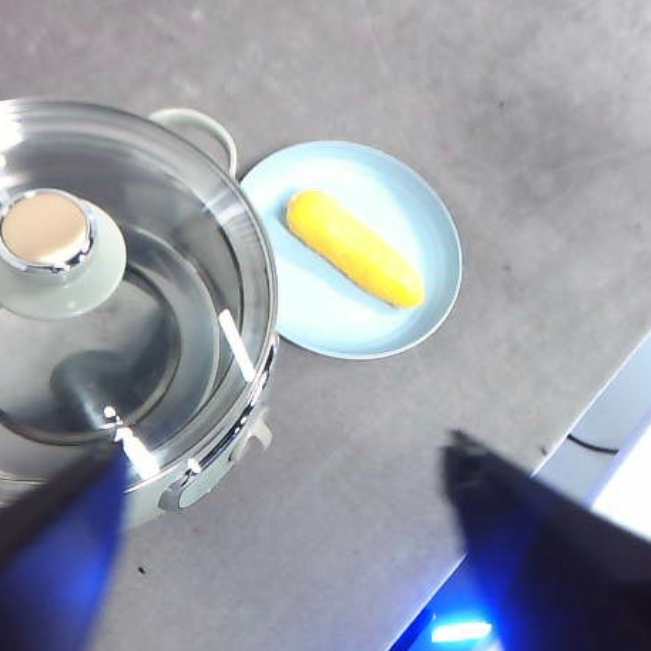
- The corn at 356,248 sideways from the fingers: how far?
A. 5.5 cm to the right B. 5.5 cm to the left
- A
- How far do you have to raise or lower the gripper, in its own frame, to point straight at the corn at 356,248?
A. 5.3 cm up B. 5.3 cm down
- B
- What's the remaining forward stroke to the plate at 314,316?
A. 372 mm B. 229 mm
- A
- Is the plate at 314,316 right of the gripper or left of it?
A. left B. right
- B
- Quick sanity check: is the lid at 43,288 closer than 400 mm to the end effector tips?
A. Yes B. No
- A
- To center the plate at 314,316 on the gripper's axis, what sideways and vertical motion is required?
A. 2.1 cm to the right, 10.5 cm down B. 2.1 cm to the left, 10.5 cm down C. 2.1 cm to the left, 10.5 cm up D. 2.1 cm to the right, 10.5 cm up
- A
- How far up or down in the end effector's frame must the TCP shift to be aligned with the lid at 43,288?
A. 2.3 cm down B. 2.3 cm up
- A
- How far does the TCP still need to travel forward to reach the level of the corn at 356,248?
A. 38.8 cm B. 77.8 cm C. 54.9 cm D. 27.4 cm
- A
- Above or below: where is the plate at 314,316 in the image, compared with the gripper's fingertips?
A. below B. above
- B
